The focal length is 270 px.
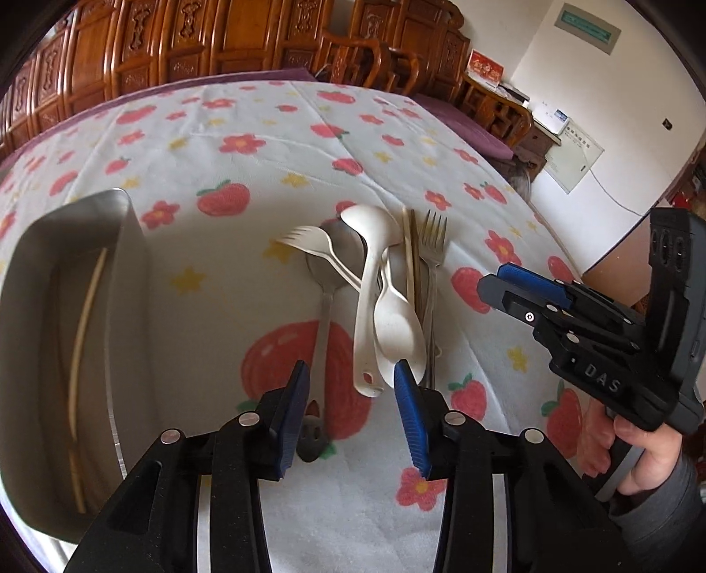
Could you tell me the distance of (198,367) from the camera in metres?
0.139

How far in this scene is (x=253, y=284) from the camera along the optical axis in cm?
17.6

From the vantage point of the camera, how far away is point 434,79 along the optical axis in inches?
41.02

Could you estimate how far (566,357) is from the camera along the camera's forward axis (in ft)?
0.301

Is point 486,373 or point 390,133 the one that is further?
point 390,133

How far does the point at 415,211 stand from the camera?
270 mm

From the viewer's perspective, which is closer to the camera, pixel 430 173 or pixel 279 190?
pixel 279 190

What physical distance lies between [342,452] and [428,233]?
0.208 m

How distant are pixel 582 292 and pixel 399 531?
201 mm

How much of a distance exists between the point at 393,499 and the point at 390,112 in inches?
22.81

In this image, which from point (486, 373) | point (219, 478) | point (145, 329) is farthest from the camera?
point (486, 373)

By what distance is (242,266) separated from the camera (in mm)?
181

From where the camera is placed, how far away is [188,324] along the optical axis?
14.9 cm

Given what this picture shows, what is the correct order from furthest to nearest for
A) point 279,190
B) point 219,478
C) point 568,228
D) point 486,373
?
point 568,228, point 279,190, point 486,373, point 219,478

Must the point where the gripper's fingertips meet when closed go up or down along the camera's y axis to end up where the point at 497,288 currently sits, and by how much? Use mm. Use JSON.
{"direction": "up", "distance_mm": 42}

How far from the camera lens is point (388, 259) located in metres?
0.197

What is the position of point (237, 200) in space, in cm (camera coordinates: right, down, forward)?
(-10.1, -8.7, 21.2)

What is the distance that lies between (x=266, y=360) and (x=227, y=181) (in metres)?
0.177

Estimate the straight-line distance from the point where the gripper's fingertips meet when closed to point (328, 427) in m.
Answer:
0.042

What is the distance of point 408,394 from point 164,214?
230 mm

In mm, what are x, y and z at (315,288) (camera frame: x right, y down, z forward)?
(-26, -8, 188)

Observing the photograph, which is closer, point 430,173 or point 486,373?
point 486,373

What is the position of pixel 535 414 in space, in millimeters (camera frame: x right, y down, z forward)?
(159, 100, 182)

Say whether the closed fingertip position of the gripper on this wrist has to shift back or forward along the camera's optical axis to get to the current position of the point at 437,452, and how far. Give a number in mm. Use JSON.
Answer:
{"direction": "back", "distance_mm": 66}

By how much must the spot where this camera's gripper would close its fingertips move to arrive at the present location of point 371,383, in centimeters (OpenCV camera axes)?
(1.1, 1.0, 1.0)

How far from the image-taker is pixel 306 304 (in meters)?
0.180

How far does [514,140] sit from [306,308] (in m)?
1.341
